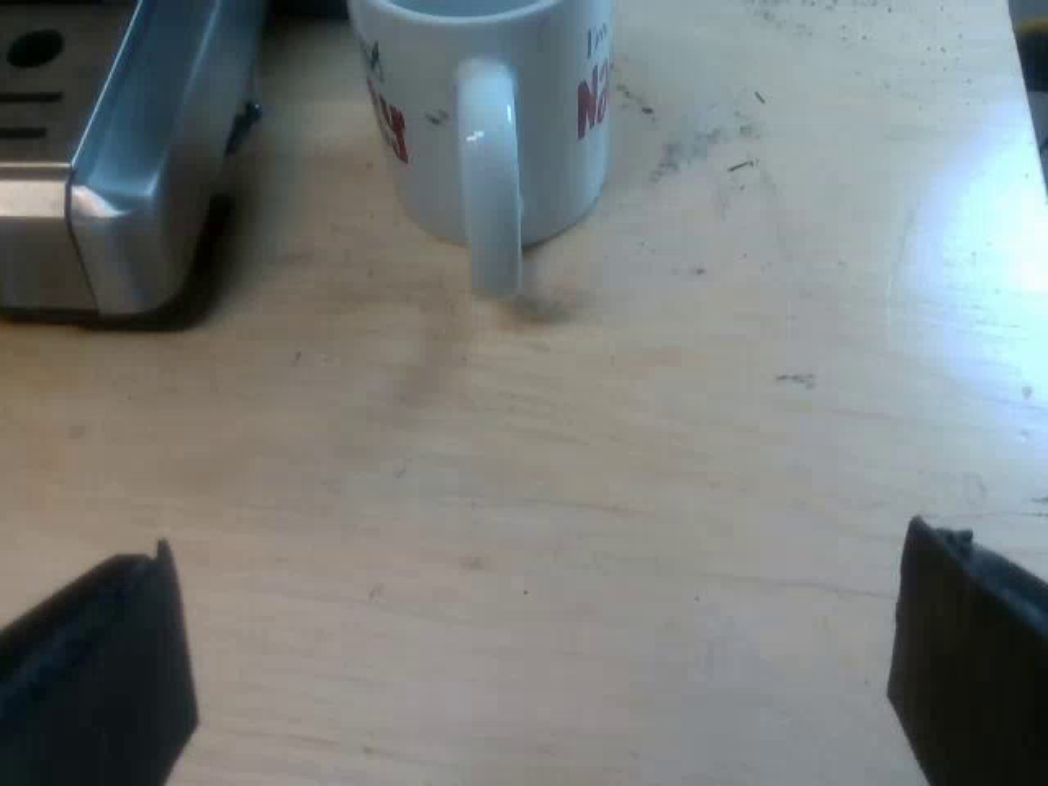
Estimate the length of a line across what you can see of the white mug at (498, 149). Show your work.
Real span ≈ 7.6 cm
Opposite edges: (387, 149), (608, 149)
Span in the image = 608 - 387 = 221 px
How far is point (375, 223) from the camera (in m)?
0.366
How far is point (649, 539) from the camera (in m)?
0.293
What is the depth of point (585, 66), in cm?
30.2
